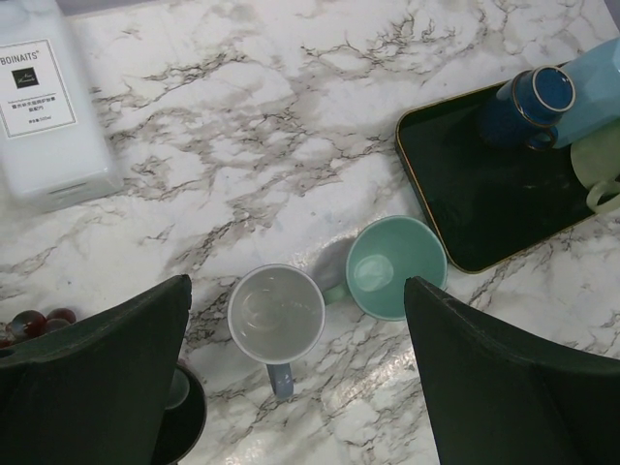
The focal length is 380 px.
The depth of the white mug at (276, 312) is 33 cm.
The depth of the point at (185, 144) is 36 cm.
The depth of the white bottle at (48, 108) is 29 cm.
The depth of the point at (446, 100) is 41 cm.
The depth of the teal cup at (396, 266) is 37 cm.
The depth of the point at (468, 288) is 40 cm.
